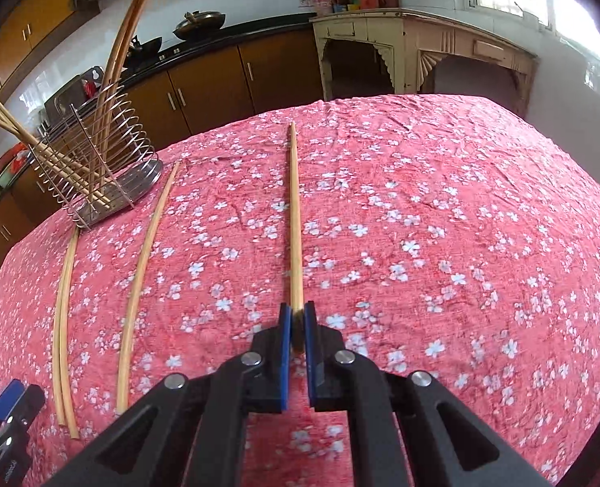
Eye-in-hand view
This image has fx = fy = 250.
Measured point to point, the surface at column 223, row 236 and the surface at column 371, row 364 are 13.8 centimeters apart.
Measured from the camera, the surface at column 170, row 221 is 19.8 centimeters away.
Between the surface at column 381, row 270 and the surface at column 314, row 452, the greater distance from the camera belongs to the surface at column 381, row 270.
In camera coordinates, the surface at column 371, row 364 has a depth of 7.2 centimeters.
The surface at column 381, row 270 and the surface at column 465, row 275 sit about 5.6 centimeters from each other.
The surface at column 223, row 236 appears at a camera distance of 17.5 centimeters.
